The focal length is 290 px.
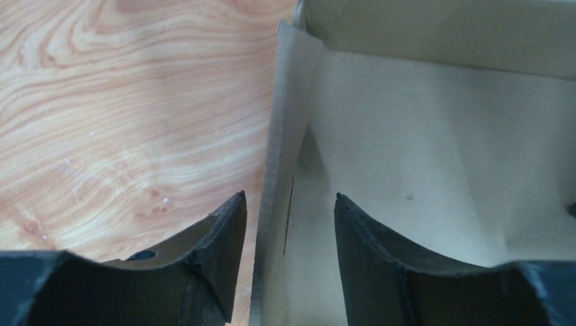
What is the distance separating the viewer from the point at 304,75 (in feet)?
0.43

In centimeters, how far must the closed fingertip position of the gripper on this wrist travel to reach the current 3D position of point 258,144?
3.7

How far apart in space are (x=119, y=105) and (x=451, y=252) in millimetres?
209

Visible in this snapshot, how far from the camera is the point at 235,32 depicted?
149 millimetres

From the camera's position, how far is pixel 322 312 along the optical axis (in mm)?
188

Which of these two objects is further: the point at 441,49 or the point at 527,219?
the point at 527,219

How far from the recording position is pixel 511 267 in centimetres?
3.5

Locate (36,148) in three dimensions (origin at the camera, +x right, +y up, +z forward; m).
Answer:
(-0.156, 0.010, 0.176)

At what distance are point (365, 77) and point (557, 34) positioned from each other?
8.5 cm

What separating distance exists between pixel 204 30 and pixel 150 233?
0.415 feet

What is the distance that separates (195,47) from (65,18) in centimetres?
7.2

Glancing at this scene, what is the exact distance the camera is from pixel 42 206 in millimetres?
186

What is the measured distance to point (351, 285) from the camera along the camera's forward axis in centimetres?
10.5

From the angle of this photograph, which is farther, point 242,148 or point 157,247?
point 242,148

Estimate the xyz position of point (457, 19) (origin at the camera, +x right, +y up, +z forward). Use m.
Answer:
(0.074, 0.066, 0.131)

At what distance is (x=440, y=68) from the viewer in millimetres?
145

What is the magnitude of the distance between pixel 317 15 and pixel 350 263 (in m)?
0.11

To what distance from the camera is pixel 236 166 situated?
0.551ft

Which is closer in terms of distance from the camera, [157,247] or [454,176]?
[157,247]

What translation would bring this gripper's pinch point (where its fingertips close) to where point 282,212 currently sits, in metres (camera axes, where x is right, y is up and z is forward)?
(-0.004, -0.008, 0.012)

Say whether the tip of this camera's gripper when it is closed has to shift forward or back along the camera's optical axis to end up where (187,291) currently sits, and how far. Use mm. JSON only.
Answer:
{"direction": "back", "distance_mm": 87}

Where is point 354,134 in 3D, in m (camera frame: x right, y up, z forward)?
(0.033, 0.017, 0.157)

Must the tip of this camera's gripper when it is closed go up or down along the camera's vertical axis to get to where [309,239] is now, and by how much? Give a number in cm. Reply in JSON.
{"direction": "down", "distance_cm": 2.7}

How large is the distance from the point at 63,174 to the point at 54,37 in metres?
0.08

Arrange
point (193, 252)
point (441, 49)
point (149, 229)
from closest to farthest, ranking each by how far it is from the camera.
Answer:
point (193, 252)
point (441, 49)
point (149, 229)

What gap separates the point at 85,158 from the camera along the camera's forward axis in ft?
0.57

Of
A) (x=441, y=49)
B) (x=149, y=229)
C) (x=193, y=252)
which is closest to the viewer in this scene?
(x=193, y=252)
